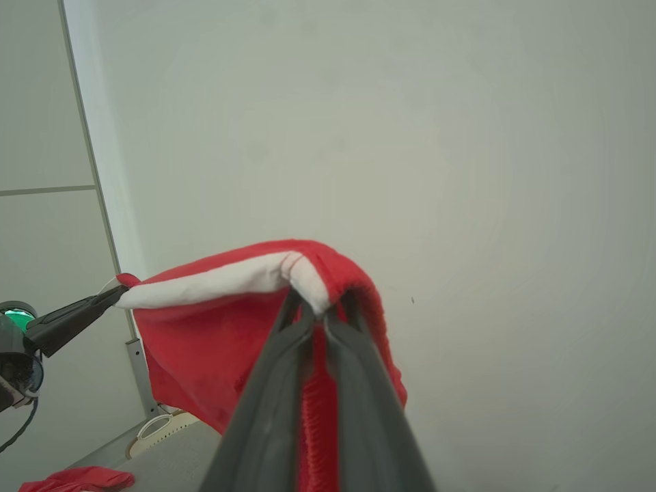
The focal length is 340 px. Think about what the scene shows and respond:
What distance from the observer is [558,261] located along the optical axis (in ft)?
1.148

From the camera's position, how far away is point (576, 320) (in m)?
0.351

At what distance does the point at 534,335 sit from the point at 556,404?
0.090 m

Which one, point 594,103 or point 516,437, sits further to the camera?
point 516,437

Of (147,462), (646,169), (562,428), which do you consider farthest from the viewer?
(147,462)

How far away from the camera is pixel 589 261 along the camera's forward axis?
0.335 m

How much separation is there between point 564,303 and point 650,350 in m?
0.089

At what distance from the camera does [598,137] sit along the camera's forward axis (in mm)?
324

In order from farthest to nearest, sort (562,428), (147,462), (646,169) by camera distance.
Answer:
(147,462)
(562,428)
(646,169)

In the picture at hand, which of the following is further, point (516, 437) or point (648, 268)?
point (516, 437)

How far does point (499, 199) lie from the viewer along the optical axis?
371 mm

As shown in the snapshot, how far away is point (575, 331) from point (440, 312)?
0.148m

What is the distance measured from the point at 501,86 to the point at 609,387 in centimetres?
34.9

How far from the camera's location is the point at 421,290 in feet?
1.461

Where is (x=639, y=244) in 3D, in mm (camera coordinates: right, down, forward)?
(300, -2, 309)

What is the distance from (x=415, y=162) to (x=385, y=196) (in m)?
0.058

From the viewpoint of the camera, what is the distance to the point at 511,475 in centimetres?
41.7

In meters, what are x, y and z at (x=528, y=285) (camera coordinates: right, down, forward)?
(0.227, 0.044, 0.371)

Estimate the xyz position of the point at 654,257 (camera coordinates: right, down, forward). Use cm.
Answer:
(31.1, 1.1, 30.5)

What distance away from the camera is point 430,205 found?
1.363ft

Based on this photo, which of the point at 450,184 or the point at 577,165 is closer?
the point at 577,165

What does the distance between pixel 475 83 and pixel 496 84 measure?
0.072 ft

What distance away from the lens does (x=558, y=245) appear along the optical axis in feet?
1.139
